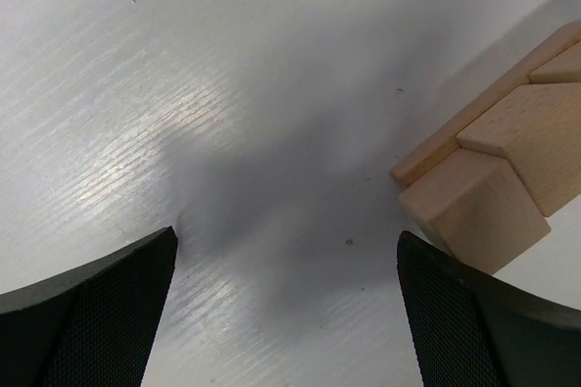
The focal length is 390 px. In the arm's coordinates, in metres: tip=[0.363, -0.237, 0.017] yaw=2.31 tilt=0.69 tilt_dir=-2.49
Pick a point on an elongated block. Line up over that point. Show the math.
Elongated block: at (471, 205)
Spot straight below the gripper: (283, 230)
Gap right in the image ≈ 0.055 m
Gap up in the image ≈ 0.020 m
Image right, in the arm's axes = (cos(yaw), sin(yaw)) = (cos(2.31), sin(2.31)) = (-0.674, 0.739)
Image up, in the arm's axes = (-sin(yaw), cos(yaw)) = (-0.739, -0.674)
Move = gap right × image right + gap up × image up = 0.055 × (-0.674, 0.739) + 0.020 × (-0.739, -0.674) = (-0.052, 0.027) m
New position = tip + move = (0.363, -0.237) + (-0.052, 0.027) = (0.311, -0.210) m
Distance to move = √((-0.052)² + 0.027²) = 0.059 m
Lined up before moving (within 0.02 m)? 0.059 ≥ 0.02, so no
